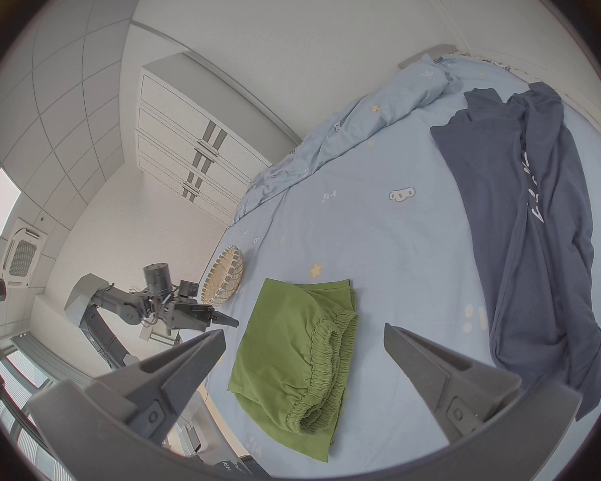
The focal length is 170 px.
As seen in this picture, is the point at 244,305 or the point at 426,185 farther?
the point at 244,305

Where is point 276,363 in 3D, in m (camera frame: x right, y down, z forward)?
(-0.040, 0.205, 0.246)

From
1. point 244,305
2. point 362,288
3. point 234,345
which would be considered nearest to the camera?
point 362,288

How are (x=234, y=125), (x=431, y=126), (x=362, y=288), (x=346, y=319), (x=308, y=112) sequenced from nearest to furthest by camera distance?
1. (x=346, y=319)
2. (x=362, y=288)
3. (x=431, y=126)
4. (x=234, y=125)
5. (x=308, y=112)

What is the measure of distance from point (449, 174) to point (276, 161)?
4.675 ft

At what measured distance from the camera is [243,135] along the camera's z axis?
1.271m

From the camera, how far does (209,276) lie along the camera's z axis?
74.0 centimetres

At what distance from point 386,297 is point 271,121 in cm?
188.0

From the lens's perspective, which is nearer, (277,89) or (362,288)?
(362,288)

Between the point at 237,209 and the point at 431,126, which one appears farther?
the point at 237,209

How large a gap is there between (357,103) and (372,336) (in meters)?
0.834

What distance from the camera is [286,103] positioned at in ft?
4.445

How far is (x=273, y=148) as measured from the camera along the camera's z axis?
4.790ft

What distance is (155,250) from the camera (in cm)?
256.7

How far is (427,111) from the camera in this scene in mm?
361

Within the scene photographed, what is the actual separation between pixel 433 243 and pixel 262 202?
3.054 ft

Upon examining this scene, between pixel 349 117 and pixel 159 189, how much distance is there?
10.055 feet

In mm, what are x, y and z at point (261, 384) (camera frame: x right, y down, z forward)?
(-63, 232, 221)

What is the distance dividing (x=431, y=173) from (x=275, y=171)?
0.786 metres

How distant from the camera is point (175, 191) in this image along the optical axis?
2271mm

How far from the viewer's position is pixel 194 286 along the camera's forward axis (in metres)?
0.315

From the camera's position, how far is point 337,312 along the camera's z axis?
0.800 ft

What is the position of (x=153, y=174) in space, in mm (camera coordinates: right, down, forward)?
(-2078, -952, 1888)
